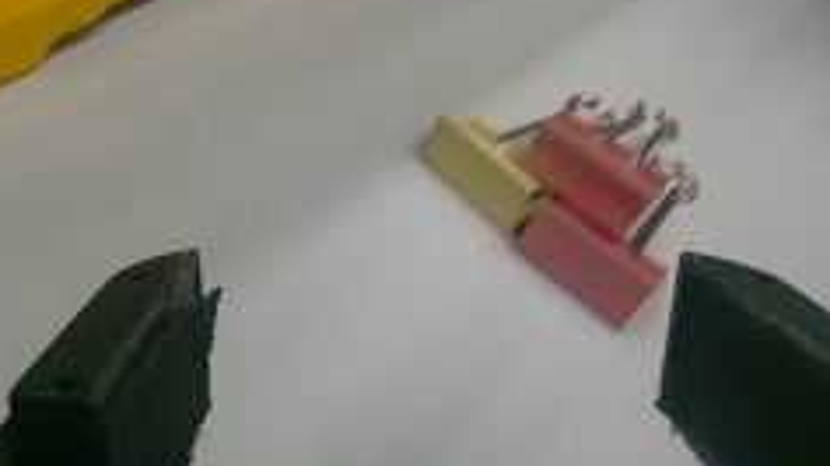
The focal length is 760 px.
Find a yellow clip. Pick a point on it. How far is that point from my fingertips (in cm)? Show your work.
Where the fingertips would meet: pixel (436, 306), depth: about 11.4 cm
Yellow clip: pixel (467, 152), depth: about 25.1 cm
Forward = object depth - fingertip depth = 25.1 - 11.4 = 13.7 cm
Right of the fingertips: about 2.2 cm
Down from the fingertips: about -4.2 cm
Straight-line distance = sqrt(forward^2 + right^2 + down^2) = sqrt(13.7^2 + 2.2^2 + (-4.2)^2) = 14.5 cm
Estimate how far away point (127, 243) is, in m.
0.228
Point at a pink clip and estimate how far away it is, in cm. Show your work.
Pixel: (611, 275)
Edges: (538, 215), (642, 298)
Size in pixels = sqrt((642 - 538)^2 + (298 - 215)^2) = 133 px
True size: about 4.0 cm
Depth = focal length * true size / size in pixels = 760 * 4.0 / 133 = 22.9 cm
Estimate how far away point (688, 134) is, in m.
0.295
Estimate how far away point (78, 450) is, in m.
0.068
